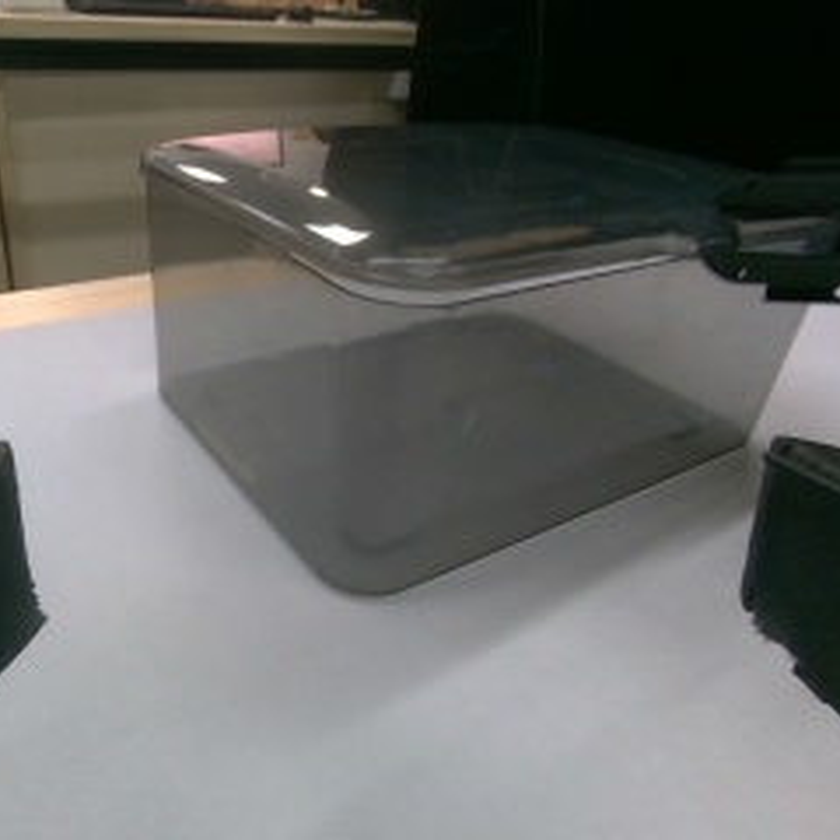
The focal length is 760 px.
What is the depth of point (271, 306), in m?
0.23
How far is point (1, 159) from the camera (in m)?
1.36
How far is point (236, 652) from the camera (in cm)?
21.6
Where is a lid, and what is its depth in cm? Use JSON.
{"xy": [435, 215], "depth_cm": 22.9}
